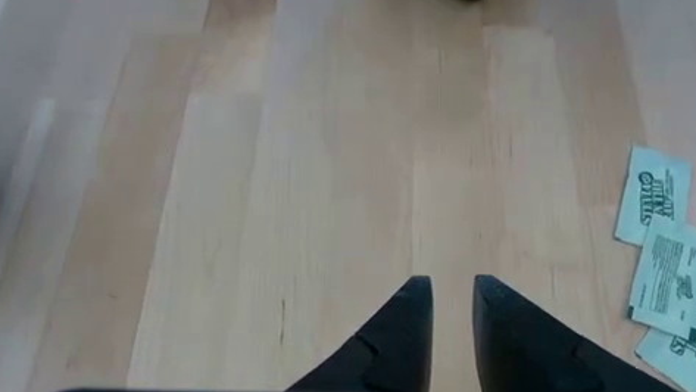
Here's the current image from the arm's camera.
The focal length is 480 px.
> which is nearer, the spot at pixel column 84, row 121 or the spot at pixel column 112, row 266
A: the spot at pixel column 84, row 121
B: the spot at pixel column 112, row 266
B
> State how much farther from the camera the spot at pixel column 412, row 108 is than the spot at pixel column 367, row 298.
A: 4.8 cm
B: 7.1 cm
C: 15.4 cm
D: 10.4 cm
A
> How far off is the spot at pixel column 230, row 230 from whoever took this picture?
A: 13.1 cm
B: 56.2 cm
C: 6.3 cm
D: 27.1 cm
D
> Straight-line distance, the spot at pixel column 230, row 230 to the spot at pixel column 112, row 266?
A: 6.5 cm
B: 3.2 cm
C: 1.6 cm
A
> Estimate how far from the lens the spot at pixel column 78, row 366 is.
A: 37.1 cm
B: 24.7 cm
B
